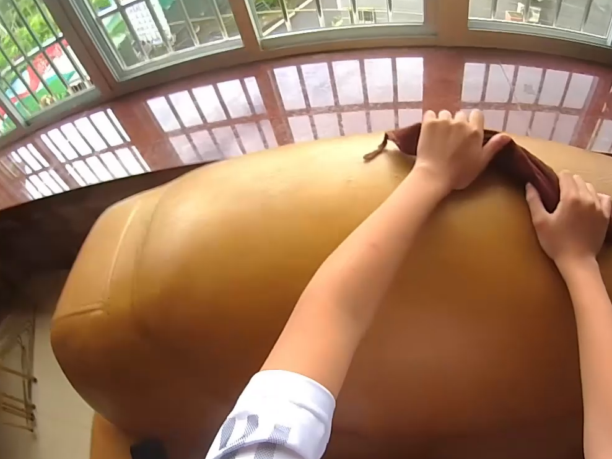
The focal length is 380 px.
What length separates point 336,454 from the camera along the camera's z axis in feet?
1.630

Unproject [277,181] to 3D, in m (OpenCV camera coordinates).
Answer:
(-0.035, -0.058, 0.458)

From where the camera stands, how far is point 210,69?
4.695 feet

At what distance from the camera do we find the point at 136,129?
1.757 metres

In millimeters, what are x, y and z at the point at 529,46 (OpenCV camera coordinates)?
(768, -695, 1093)

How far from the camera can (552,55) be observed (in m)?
1.097

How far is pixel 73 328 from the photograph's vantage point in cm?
54.3

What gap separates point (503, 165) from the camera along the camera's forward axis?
39.1 centimetres

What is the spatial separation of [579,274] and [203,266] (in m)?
0.407

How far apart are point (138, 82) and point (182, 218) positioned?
1.322 metres

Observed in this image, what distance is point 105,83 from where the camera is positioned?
1.491m

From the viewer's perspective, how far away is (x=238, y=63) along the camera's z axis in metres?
1.375

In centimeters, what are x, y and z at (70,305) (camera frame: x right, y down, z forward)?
(-41.0, 11.4, 55.8)

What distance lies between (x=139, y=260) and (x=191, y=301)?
0.417ft

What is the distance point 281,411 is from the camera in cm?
19.2
